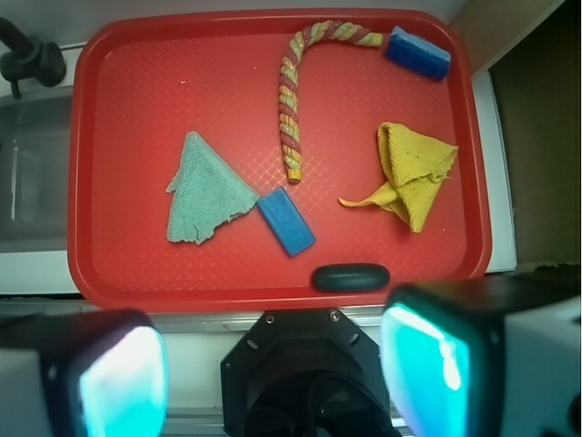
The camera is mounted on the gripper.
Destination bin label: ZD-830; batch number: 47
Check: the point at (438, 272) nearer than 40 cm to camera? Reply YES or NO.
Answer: YES
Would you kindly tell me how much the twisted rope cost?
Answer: Sorry, I can't tell from a photo.
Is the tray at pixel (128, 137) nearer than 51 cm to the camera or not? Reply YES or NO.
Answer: YES
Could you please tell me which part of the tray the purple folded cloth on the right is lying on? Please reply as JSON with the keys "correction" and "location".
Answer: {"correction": "the folded cloth on the right is yellow, not purple", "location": "right side of the tray"}
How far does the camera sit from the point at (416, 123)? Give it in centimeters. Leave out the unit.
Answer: 30.5
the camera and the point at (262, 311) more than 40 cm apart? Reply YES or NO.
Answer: NO
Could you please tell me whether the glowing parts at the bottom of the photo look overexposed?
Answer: Yes, the glowing cyan areas near the bottom corners are very bright and washed out in places.
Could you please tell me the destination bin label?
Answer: The destination bin label is ZD-830.
